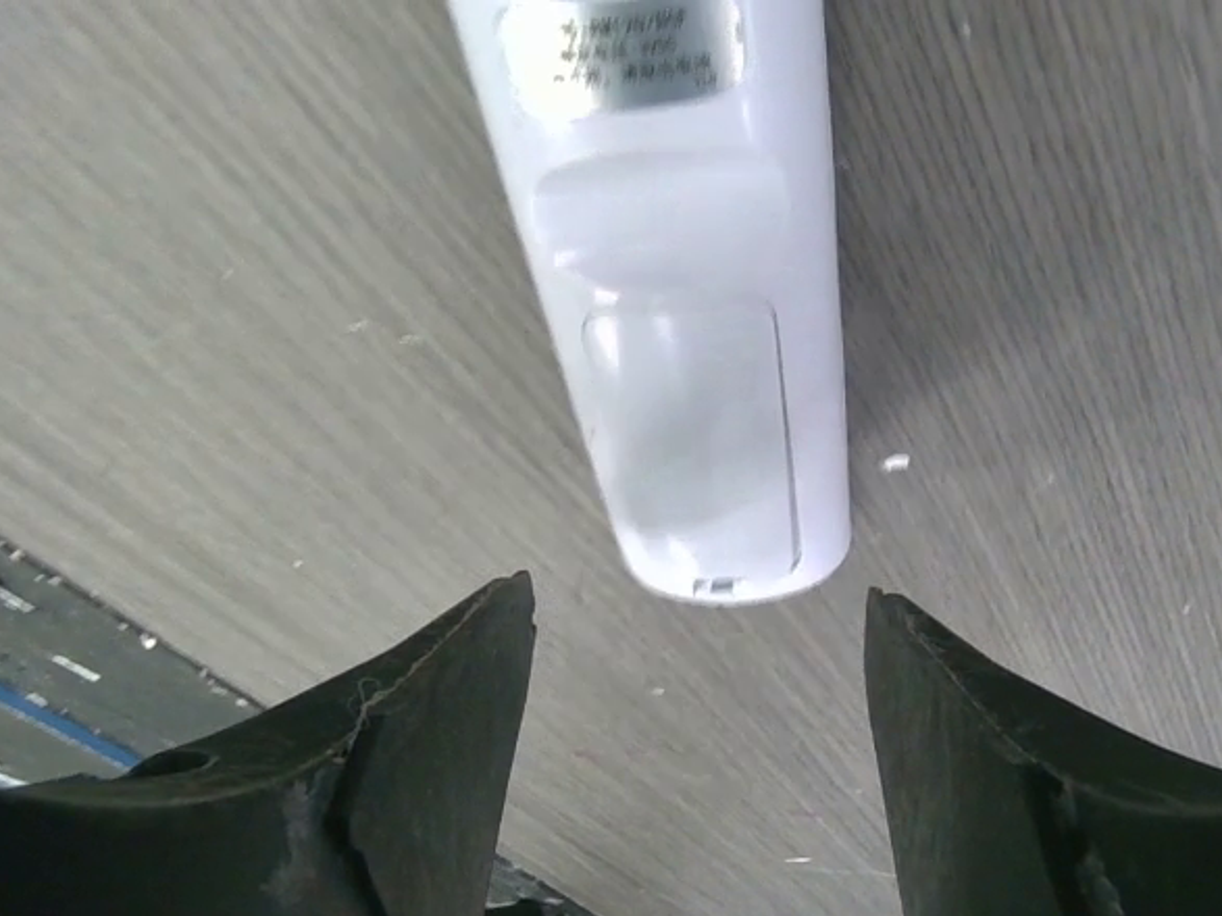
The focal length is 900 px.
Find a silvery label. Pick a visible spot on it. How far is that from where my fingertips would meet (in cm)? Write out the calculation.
Where the fingertips would meet: at (694, 604), depth ≈ 14.9 cm
Silvery label: at (606, 57), depth ≈ 10.1 cm
Forward = object depth - fingertip depth = 10.1 - 14.9 = -4.8 cm
Right of the fingertips ≈ -0.9 cm
Down from the fingertips ≈ -6.7 cm
Total distance = sqrt(forward^2 + right^2 + down^2) = sqrt((-4.8)^2 + (-0.9)^2 + (-6.7)^2) = 8.3 cm
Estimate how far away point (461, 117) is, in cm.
12.9
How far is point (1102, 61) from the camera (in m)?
0.119
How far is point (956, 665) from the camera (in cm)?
10.6
